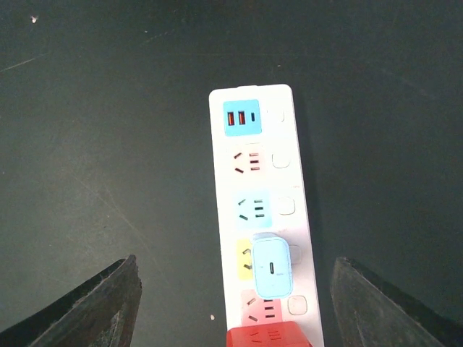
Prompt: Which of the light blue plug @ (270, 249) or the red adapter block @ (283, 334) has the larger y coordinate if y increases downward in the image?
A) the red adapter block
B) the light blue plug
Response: A) the red adapter block

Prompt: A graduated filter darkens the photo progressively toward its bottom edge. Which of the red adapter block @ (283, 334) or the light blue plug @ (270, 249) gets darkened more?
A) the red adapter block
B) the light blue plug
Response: A) the red adapter block

